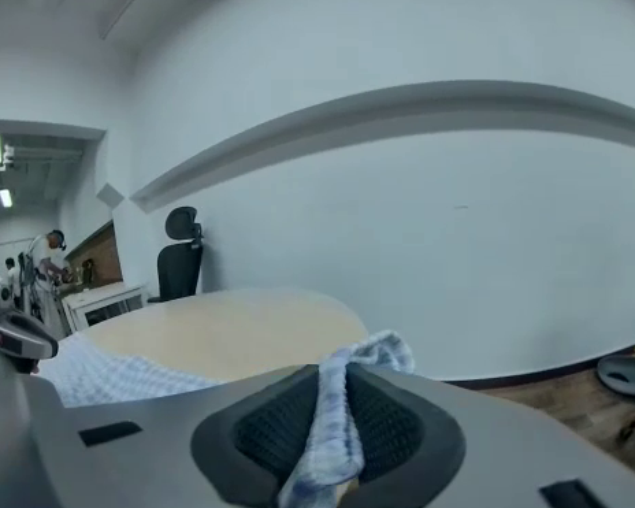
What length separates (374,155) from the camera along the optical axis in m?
0.881

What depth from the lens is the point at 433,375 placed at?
912 millimetres

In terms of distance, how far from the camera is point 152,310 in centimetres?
70.1

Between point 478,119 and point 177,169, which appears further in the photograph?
point 177,169

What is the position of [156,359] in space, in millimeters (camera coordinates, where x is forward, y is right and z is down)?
(345, -335, 213)

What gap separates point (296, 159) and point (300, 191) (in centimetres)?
16.7

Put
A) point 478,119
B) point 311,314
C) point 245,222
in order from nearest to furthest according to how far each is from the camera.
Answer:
point 311,314
point 478,119
point 245,222

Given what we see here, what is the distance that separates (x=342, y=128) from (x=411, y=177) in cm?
40.2

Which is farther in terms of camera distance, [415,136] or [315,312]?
[415,136]

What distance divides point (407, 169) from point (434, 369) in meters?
1.007

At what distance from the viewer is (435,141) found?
0.775m

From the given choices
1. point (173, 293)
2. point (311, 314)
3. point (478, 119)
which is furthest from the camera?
point (173, 293)

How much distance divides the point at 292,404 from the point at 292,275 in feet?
3.401

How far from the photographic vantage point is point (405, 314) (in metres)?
0.925

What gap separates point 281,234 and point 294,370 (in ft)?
3.384

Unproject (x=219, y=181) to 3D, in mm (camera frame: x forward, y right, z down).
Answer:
(1213, -611, -452)

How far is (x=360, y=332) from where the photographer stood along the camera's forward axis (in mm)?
396

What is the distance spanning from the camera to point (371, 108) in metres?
0.843

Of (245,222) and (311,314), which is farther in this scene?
(245,222)

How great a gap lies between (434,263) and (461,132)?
0.608 m

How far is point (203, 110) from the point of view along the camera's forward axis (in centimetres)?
103.0

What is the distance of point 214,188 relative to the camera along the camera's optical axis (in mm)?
1235

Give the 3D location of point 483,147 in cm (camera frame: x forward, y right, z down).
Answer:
(69.9, 71.7, -47.7)
